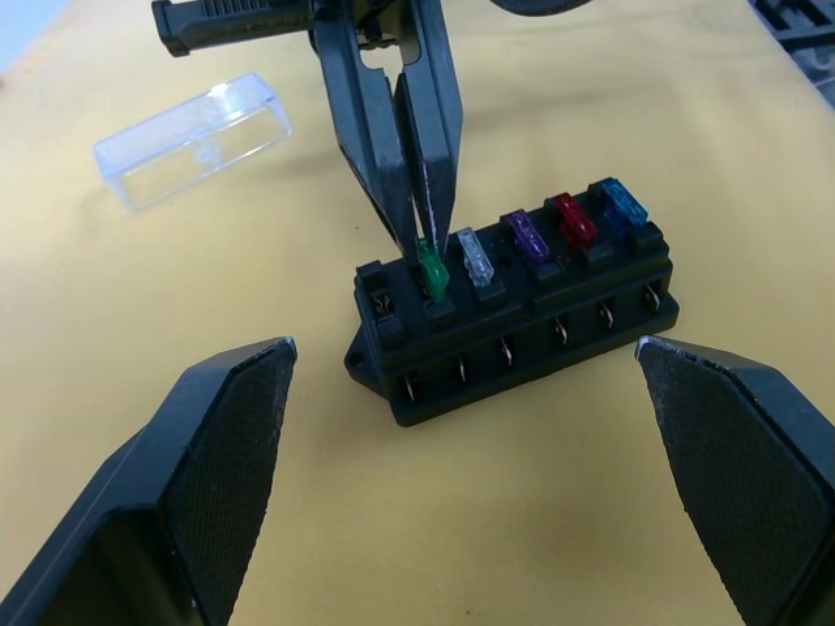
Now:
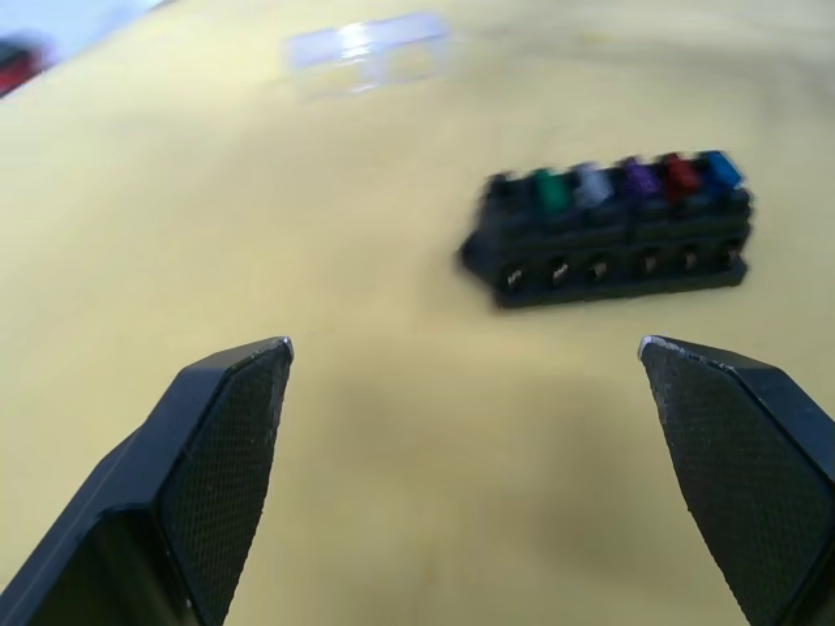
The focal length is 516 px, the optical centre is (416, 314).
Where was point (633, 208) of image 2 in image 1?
[529, 277]
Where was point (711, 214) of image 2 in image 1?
[620, 259]
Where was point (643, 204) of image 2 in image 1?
[540, 270]
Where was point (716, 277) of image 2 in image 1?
[645, 326]
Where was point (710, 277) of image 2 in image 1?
[638, 327]
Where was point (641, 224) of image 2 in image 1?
[543, 295]
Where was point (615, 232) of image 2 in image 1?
[516, 312]
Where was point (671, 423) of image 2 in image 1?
on the gripper
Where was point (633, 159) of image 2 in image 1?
[515, 217]
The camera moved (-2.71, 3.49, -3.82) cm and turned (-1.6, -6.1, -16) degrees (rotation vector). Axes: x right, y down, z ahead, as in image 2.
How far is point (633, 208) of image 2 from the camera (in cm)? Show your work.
Same point in image 1: (529, 277)
Lens distortion: small
Corrected for the turn = (529, 277) rotated by (1.6, 6.1, 16) degrees = (596, 303)
Shift in y = 303 − 208 = 95 px
Pixels from centre = 303 − 314 = -11 px
Depth = (focal length × move down − pixels from centre × move ahead) / shift = (516 × 3.49 − (-11) × (-3.82)) / 95 = (1800.84 − 42.02) / 95 = 1758.82 / 95 = 18.5 cm
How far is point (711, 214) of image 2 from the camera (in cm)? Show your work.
Same point in image 1: (620, 259)
Lens distortion: small
Corrected for the turn = (620, 259) rotated by (1.6, 6.1, 16) degrees = (696, 311)
Shift in y = 311 − 214 = 97 px
Pixels from centre = 311 − 314 = -3 px
Depth = (focal length × move down − pixels from centre × move ahead) / shift = (516 × 3.49 − (-3) × (-3.82)) / 97 = (1800.84 − 11.46) / 97 = 1789.38 / 97 = 18.4 cm
